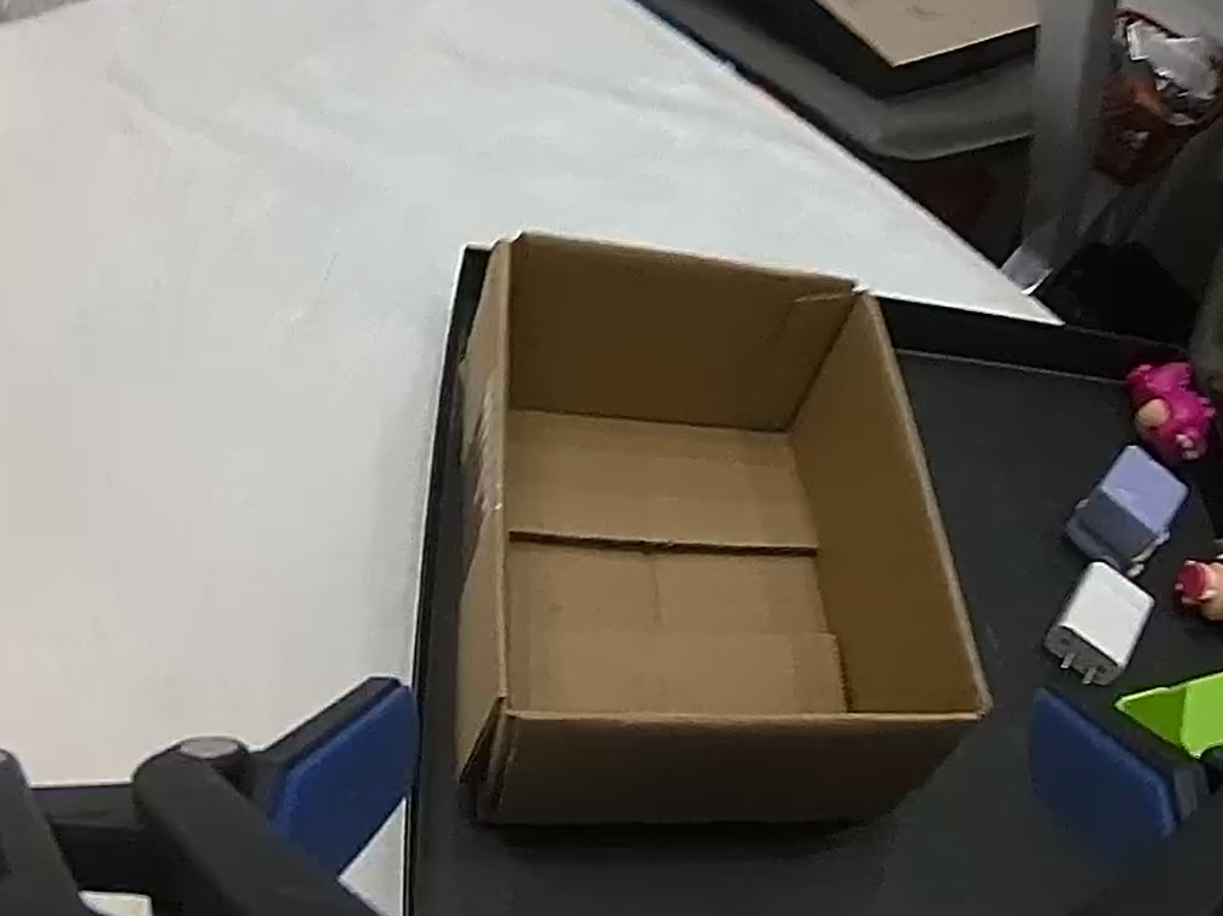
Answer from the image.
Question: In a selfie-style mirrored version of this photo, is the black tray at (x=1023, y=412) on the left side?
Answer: yes

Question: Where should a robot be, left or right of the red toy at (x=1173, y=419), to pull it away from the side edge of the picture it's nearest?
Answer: left

